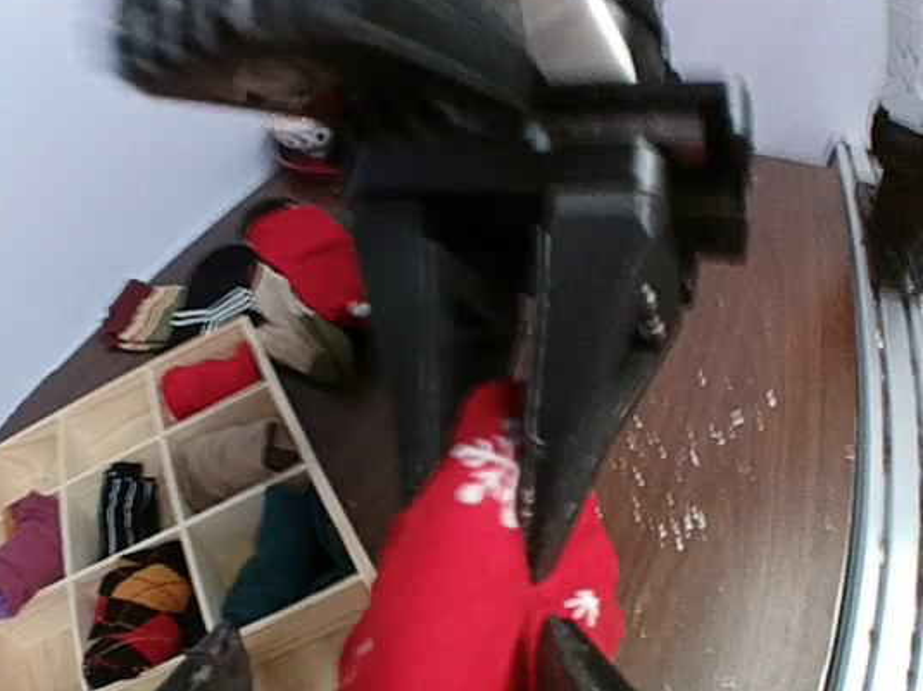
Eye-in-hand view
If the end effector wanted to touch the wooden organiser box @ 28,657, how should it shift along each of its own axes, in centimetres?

left by 25.6; down by 24.2; forward by 13.0

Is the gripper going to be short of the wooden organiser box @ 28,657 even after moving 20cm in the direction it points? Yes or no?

no

